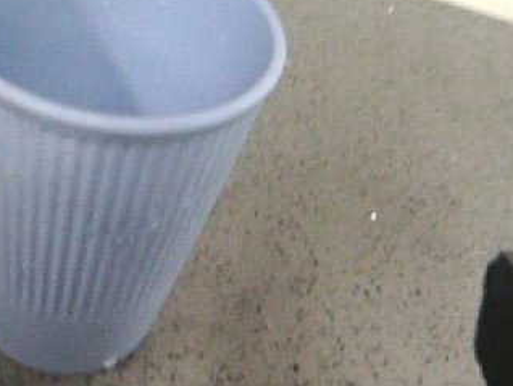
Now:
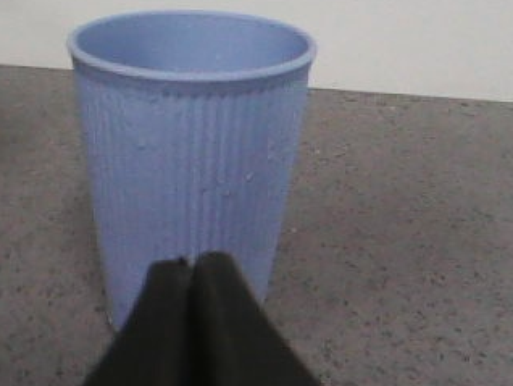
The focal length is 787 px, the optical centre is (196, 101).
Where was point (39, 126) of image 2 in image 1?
out of view
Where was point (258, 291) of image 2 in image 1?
[151, 309]
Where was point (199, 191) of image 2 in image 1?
[81, 237]
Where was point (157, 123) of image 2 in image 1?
[32, 157]
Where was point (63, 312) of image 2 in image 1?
out of view
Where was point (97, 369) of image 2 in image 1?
on the gripper
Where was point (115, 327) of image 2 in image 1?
out of view
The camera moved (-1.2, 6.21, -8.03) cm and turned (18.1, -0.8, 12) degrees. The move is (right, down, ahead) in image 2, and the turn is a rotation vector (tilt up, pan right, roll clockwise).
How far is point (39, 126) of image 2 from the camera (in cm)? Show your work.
Same point in image 1: out of view, so can't triangulate
Depth ≈ 48.1 cm
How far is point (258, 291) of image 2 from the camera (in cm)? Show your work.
Same point in image 1: (151, 309)
Lens distortion: small
With the camera's turn undone = (151, 309) rotated by (-18.1, 0.8, -12) degrees = (236, 613)
Disparity in y = 613 − 291 = 322 px
Pixels from centre = 613 − 101 = 512 px
Depth = (focal length × move down − pixels from centre × move ahead) ÷ disparity = (787 × 6.21 − 512 × (-8.03)) ÷ 322 = (4887.27 − (-4111.36)) ÷ 322 = 8998.63 ÷ 322 = 27.9 cm
